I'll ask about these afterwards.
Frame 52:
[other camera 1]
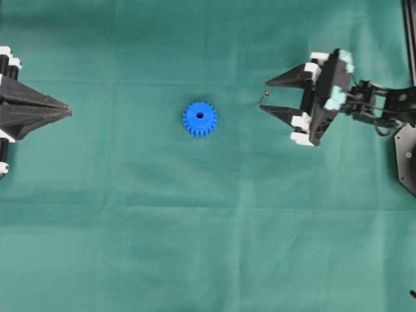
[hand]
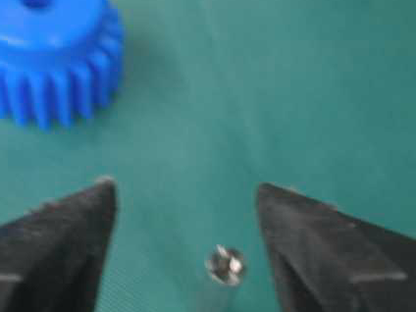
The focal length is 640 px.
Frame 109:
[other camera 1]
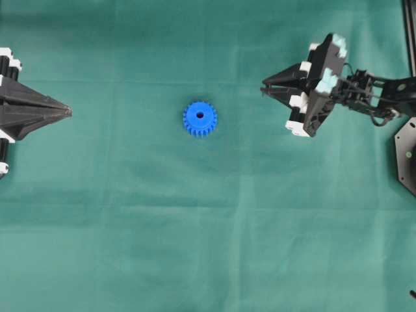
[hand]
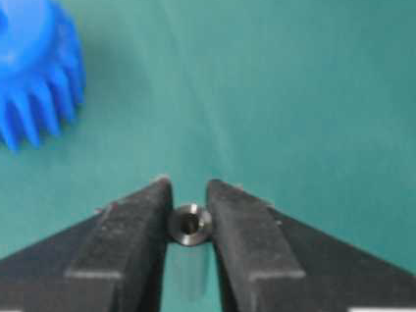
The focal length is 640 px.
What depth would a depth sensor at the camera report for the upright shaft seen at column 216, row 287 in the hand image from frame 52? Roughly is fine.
about 201 mm
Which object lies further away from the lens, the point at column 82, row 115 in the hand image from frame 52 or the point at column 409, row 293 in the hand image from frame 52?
the point at column 82, row 115 in the hand image from frame 52
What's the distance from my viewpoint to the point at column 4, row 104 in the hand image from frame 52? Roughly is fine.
about 258 mm
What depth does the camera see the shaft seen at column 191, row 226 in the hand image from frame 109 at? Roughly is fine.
about 148 mm
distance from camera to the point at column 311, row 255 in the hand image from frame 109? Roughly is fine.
about 94 mm
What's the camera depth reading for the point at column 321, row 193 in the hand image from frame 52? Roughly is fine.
about 265 mm
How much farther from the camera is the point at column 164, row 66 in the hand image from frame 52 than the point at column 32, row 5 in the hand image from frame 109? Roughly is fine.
44 mm
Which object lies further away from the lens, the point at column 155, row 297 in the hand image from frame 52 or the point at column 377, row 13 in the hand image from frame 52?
the point at column 377, row 13 in the hand image from frame 52
